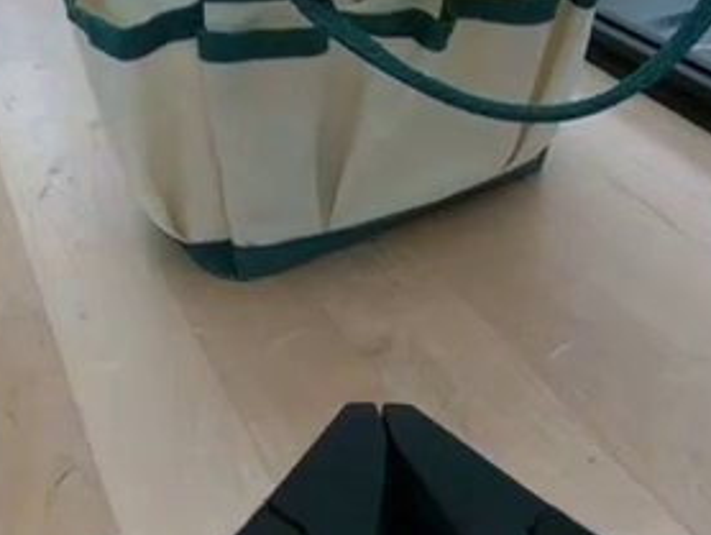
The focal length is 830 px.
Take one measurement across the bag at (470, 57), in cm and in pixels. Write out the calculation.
Physical span ≈ 17.5 cm
Edge pixels: (85, 57), (679, 57)
Apparent span = 679 - 85 = 594 px
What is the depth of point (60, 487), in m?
0.250
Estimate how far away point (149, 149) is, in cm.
27.8
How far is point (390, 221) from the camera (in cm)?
33.1
